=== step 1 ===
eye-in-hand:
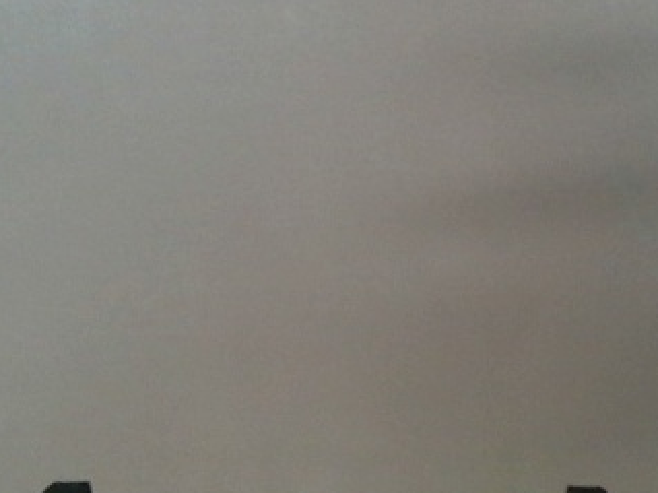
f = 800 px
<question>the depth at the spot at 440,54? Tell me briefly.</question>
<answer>Close to 22.6 inches.</answer>
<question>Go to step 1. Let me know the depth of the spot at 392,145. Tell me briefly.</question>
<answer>I'd say 23.5 inches.</answer>
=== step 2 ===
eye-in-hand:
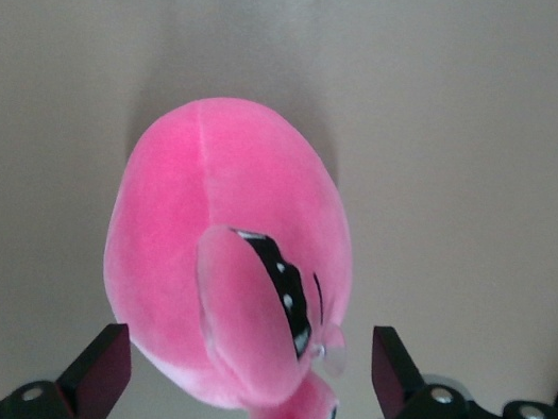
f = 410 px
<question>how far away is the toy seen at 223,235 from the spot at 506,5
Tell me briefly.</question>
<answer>That's roughly 10.2 inches.</answer>
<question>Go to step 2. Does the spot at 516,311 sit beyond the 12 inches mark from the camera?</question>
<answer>Yes.</answer>
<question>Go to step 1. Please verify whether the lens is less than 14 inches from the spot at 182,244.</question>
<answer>No.</answer>
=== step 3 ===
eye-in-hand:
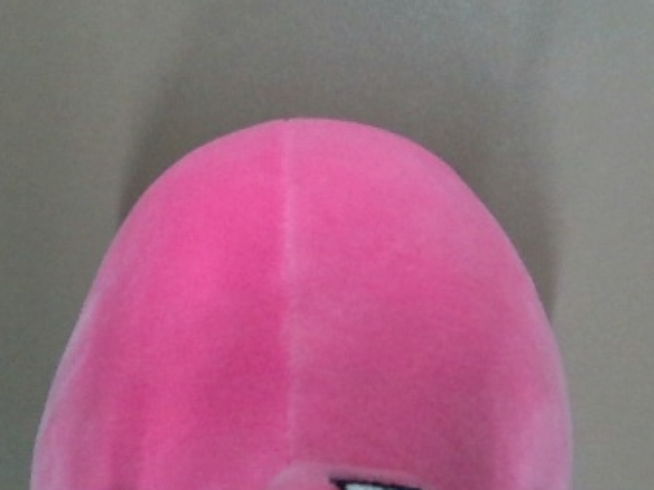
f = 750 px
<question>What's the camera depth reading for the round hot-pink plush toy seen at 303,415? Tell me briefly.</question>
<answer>5.8 inches or so.</answer>
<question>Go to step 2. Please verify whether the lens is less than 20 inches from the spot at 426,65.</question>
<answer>Yes.</answer>
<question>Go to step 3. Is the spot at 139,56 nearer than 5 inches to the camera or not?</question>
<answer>No.</answer>
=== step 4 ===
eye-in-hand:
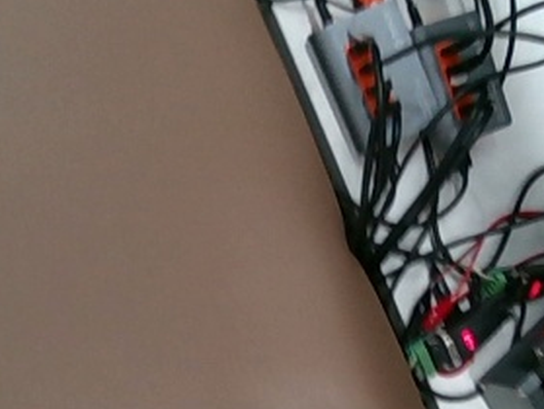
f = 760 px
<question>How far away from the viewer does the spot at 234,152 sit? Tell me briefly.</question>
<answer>I'd estimate 20.3 inches.</answer>
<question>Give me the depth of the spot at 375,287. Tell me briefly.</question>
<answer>Maybe 22.1 inches.</answer>
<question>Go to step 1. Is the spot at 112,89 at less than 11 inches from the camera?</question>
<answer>No.</answer>
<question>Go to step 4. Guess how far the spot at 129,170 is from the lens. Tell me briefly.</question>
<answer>It's about 19.2 inches away.</answer>
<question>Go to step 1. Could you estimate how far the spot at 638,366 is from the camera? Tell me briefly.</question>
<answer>I'd say 25.2 inches.</answer>
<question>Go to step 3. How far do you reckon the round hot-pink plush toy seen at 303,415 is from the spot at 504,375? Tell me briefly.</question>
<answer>Roughly 1.8 inches in a straight line.</answer>
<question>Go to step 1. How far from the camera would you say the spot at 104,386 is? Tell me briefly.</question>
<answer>Approximately 26.5 inches.</answer>
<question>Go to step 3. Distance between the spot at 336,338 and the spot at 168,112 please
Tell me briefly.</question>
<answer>Estimated: 5.0 inches.</answer>
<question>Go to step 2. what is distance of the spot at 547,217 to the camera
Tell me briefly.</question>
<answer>It's 13.3 inches away.</answer>
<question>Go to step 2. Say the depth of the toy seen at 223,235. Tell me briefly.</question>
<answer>7.0 inches from the camera.</answer>
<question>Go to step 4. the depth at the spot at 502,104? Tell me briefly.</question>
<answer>22.2 inches or so.</answer>
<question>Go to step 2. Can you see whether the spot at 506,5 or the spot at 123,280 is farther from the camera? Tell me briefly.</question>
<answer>The spot at 506,5, I'd say.</answer>
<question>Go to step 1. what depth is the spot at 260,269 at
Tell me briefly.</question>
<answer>Its depth is about 24.9 inches.</answer>
